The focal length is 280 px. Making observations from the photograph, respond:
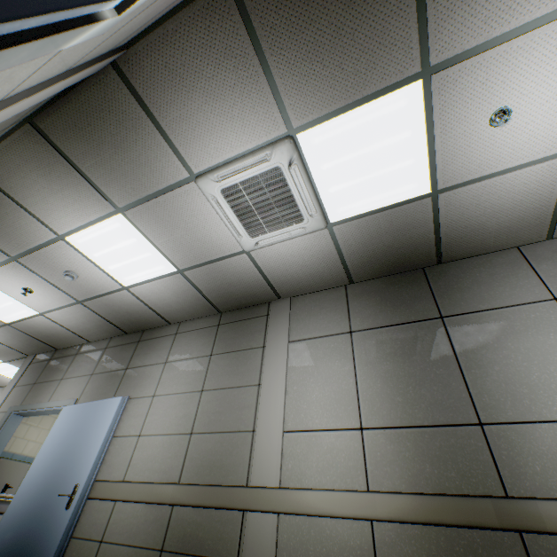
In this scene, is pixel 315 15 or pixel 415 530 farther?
pixel 415 530

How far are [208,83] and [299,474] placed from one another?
3293mm

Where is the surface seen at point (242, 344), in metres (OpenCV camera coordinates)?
(-0.48, 0.88, 3.77)

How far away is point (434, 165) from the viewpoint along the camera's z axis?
2.45 m

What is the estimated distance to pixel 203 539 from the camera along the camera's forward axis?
250 cm

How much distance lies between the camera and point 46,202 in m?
3.03

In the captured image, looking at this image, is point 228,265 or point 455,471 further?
point 228,265

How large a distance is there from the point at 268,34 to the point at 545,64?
184 cm

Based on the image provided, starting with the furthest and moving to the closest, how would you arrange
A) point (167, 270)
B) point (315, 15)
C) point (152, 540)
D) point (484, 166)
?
point (167, 270)
point (152, 540)
point (484, 166)
point (315, 15)

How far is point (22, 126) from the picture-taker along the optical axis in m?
2.46

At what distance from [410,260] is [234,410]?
2.63 meters

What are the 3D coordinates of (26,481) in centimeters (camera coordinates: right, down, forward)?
(-331, 266, 369)

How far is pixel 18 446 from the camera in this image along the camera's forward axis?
545cm

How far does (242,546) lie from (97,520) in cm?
184

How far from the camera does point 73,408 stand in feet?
13.8

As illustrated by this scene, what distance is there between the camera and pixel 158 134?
2.41 meters

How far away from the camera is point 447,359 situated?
2.61 metres

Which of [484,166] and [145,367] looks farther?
[145,367]

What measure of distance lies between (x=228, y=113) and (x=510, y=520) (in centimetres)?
344

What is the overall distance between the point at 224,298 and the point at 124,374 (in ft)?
6.74

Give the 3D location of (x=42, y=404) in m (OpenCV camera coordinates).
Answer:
(-4.01, 2.13, 4.77)

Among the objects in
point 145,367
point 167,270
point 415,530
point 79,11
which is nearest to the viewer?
point 79,11

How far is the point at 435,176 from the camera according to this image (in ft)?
8.29
